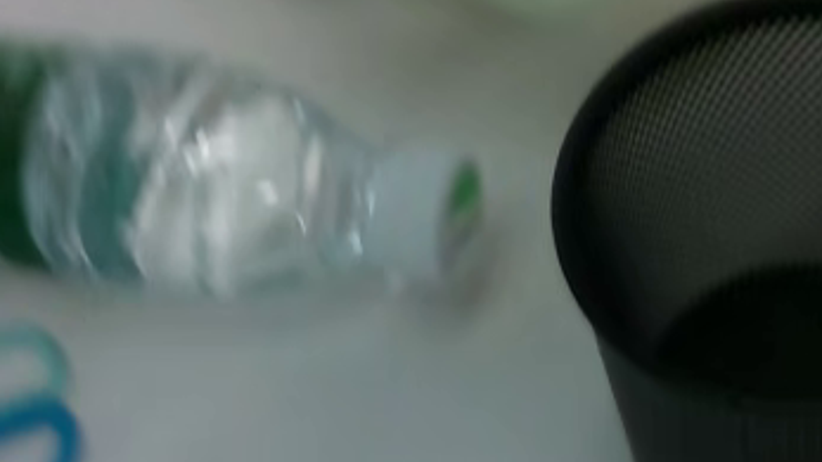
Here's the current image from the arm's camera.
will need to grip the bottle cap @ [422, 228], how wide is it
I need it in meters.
Approximately 0.026 meters
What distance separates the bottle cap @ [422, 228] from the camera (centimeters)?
Approximately 32.0 centimeters
